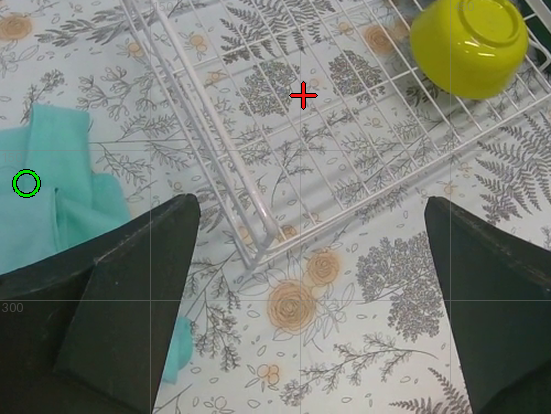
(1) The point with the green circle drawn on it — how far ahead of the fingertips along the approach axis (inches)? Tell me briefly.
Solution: That'd be 3.9 in.
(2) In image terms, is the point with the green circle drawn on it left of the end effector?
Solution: yes
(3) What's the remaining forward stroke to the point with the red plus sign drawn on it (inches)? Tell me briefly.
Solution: About 9.2 in along the axis.
